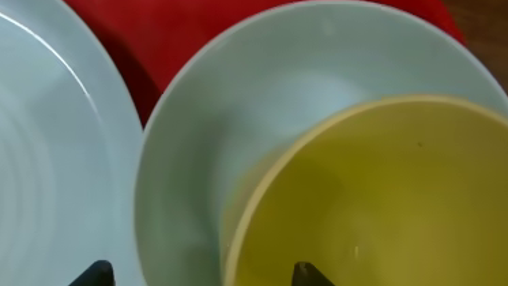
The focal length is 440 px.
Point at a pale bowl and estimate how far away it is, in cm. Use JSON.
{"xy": [207, 135], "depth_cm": 14.8}
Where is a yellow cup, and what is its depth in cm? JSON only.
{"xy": [425, 230], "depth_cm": 12.7}
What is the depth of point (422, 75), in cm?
14.5
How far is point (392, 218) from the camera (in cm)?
13.4
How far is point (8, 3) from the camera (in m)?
0.159
